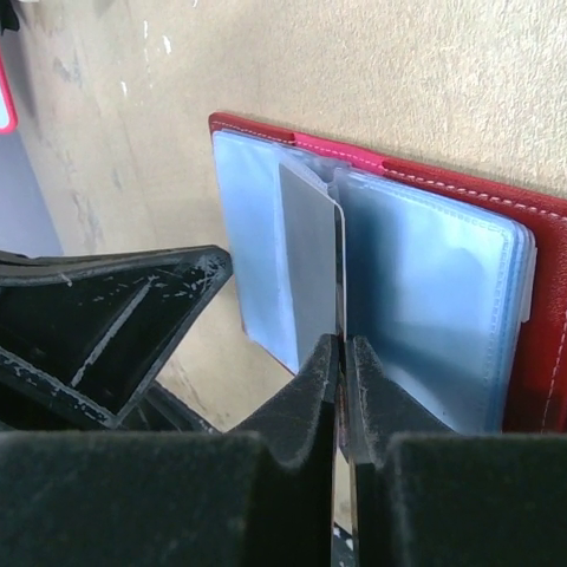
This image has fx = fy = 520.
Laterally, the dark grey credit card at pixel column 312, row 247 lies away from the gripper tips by 0.4 in left.
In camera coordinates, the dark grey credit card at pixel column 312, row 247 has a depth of 6.2 in.
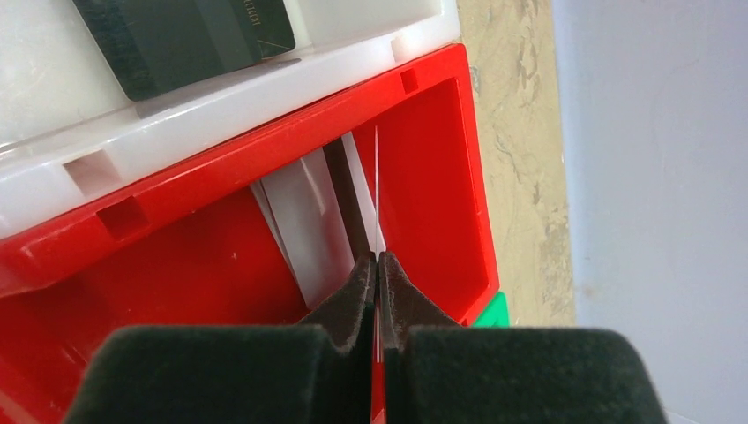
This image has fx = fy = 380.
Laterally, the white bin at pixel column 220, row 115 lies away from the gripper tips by 1.3 in left.
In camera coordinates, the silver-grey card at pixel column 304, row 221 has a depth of 7.4 in.
